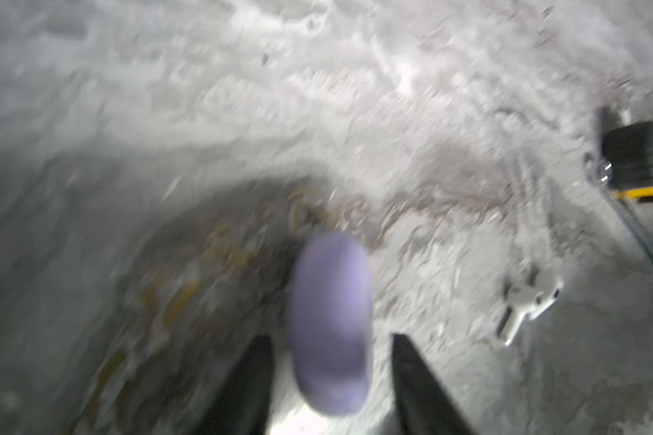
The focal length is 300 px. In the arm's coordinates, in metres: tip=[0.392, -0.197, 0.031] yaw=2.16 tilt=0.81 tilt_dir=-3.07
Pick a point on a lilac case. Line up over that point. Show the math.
Lilac case: pixel (328, 326)
Spot straight below the gripper: (332, 356)
Gap right in the image ~ -0.007 m
Gap up in the image ~ 0.011 m
Image right, in the arm's axes = (cos(yaw), sin(yaw)) = (cos(2.16), sin(2.16)) = (-0.556, 0.831)
Image up, in the arm's axes = (-sin(yaw), cos(yaw)) = (-0.831, -0.556)
Move = gap right * image right + gap up * image up = -0.007 * (-0.556, 0.831) + 0.011 * (-0.831, -0.556) = (-0.005, -0.012) m
Goal = tip + move = (0.392, -0.197) + (-0.005, -0.012) = (0.387, -0.209) m
Distance to move = sqrt((-0.005)**2 + (-0.012)**2) = 0.013 m
Already lined up (within 0.02 m)? 0.013 < 0.02, so yes
